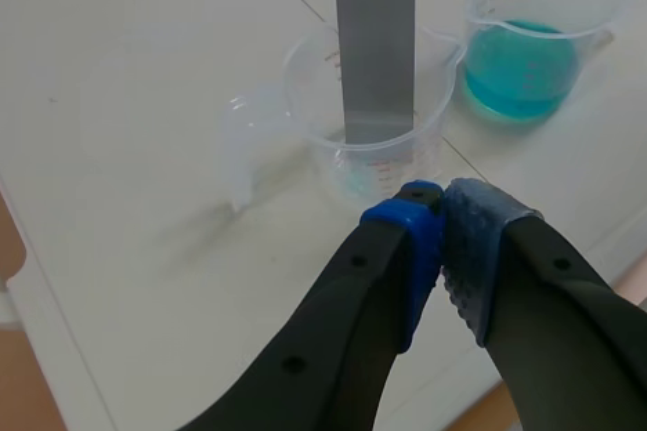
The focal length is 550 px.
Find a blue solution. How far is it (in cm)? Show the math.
Location: (520, 76)
Edges: (466, 65), (572, 85)
Apparent span = √((572 - 466)² + (85 - 65)²) = 108 px
Actual span ≈ 7.3 cm
Distance = focal length · actual span / apparent span = 550 · 7.3 / 108 = 37.2 cm
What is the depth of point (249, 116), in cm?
37.8
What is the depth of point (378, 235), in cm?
10.5
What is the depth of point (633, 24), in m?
0.426
